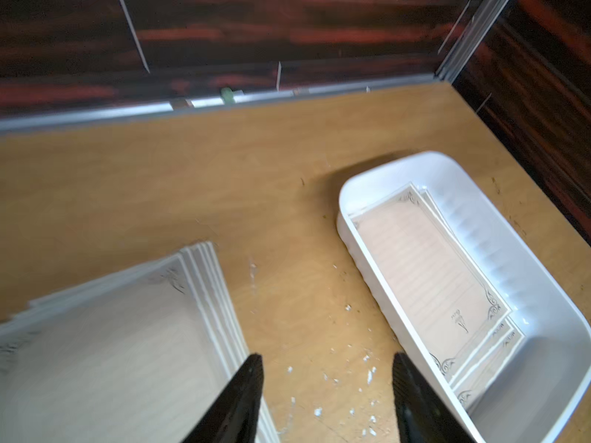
Prompt: the depth at the surface at (x=582, y=427) (centimeters)?
Response: approximately 29.5 cm

Prompt: At what distance from the camera does the metal rail seen at (x=204, y=102) appear (centimeters)?
Response: approximately 45.9 cm

Prompt: Say which is nearer to the lens: the surface at (x=516, y=167) or the surface at (x=160, y=311).
Response: the surface at (x=160, y=311)

Prompt: Which is nearer to the camera, would you say: the surface at (x=88, y=387) or the surface at (x=293, y=24)?
Response: the surface at (x=88, y=387)

Prompt: i need the depth for the surface at (x=324, y=333)
Use centimeters.
Response: approximately 31.2 cm

